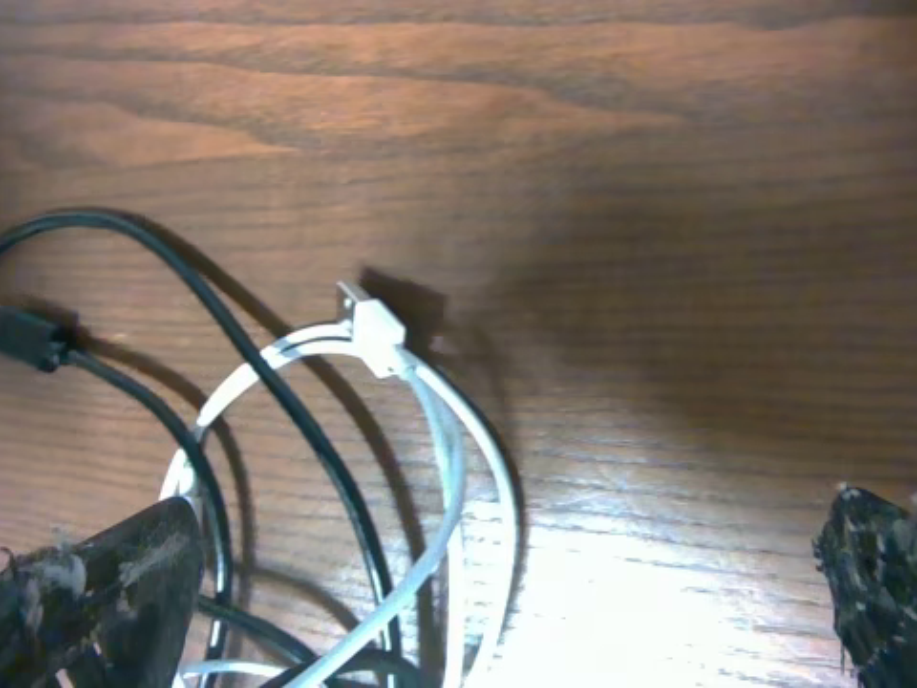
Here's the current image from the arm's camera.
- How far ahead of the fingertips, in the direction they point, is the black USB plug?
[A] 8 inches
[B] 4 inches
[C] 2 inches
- [B]
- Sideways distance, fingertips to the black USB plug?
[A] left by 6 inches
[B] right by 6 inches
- [A]
